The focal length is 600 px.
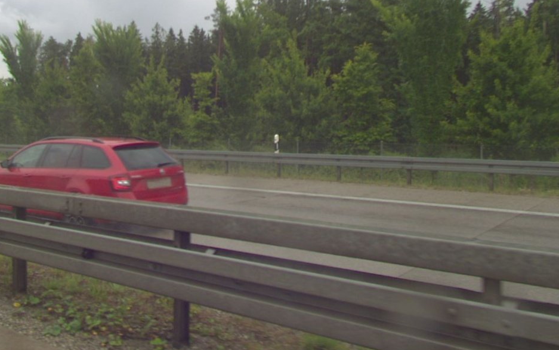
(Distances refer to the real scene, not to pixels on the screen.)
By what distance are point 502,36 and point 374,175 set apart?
23087 mm

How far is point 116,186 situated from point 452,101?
13061mm

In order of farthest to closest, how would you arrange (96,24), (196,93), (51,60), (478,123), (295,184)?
(51,60) > (96,24) > (196,93) > (478,123) > (295,184)

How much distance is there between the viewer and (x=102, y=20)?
25584 mm

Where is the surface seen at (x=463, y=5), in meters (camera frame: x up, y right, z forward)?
(4.90, 5.38, 18.21)

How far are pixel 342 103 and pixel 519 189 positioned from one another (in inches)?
321

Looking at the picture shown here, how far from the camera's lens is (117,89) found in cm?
2680

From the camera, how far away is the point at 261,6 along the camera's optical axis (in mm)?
66343

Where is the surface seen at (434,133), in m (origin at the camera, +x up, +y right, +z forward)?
(1.31, 4.75, 19.53)

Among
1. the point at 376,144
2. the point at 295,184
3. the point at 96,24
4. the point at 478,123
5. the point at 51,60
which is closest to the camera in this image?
the point at 295,184

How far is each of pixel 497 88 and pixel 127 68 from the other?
1571 cm

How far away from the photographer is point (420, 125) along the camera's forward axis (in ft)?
64.2

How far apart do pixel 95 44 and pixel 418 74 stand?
1568 cm

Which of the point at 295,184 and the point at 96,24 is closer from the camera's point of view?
the point at 295,184

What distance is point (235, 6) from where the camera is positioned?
23.1 metres

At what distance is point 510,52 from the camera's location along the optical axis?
1785 centimetres

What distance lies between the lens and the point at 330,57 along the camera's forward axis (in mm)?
50825

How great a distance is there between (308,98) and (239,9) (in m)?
4.63

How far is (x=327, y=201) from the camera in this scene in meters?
6.97

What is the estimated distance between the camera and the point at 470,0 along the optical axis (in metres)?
18.3

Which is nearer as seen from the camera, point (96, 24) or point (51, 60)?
point (96, 24)

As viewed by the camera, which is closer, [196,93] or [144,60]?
[196,93]

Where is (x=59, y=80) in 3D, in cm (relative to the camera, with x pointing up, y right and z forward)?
(471, -1144, 2945)
